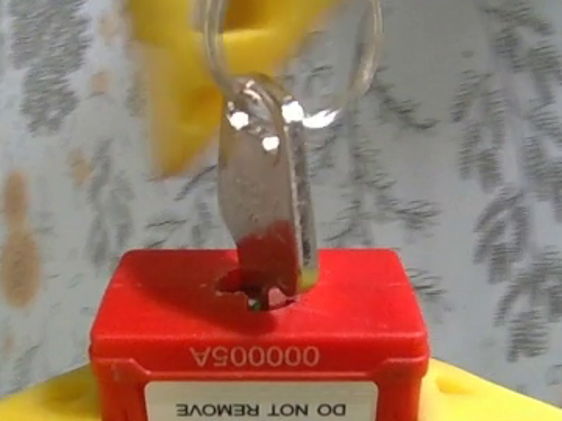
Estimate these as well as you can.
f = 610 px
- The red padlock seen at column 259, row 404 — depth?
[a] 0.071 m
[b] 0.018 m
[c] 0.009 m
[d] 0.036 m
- a
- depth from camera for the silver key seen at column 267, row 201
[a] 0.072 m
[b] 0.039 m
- a
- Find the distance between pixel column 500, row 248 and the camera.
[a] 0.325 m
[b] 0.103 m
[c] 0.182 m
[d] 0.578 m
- c
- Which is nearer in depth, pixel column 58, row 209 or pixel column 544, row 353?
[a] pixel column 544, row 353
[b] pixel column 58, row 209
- a
